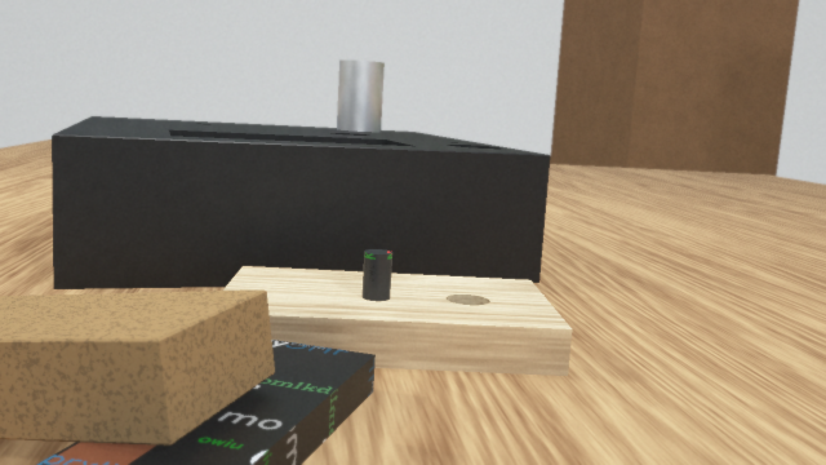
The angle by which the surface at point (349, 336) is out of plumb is 0 deg.
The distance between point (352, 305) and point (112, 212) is 0.118 m.
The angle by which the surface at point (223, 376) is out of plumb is 8 deg.
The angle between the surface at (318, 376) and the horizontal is 0 deg.
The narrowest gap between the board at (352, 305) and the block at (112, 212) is 0.029 m.
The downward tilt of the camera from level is 9 deg.
